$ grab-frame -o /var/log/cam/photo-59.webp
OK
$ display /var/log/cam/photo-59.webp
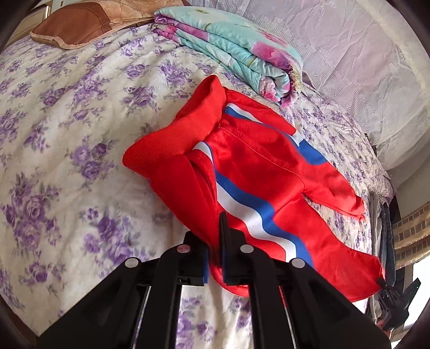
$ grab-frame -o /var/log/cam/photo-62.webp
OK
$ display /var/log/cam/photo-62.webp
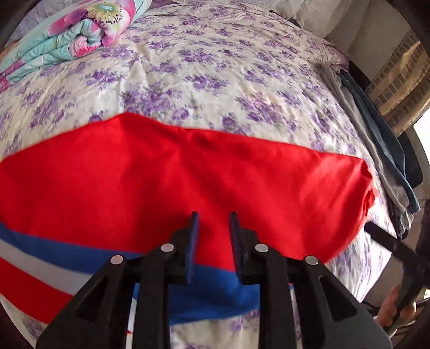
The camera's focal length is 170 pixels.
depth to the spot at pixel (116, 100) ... 161 mm.
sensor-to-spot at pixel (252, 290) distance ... 110 mm.
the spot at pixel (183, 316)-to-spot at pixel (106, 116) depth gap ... 56 mm.
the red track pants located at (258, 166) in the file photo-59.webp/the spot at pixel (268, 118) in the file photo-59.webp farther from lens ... The spot at pixel (268, 118) in the file photo-59.webp.
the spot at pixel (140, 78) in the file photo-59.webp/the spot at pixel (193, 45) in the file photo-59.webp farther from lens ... The spot at pixel (193, 45) in the file photo-59.webp.
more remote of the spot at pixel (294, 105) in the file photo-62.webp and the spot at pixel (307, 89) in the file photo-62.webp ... The spot at pixel (307, 89) in the file photo-62.webp.
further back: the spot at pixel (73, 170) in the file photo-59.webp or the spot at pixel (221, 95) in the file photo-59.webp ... The spot at pixel (221, 95) in the file photo-59.webp.
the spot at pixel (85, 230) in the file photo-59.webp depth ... 100 mm.
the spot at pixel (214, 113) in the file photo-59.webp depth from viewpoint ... 195 mm.
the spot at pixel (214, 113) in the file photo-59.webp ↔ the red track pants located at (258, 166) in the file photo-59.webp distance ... 86 mm.
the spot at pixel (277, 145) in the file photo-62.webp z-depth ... 189 mm.
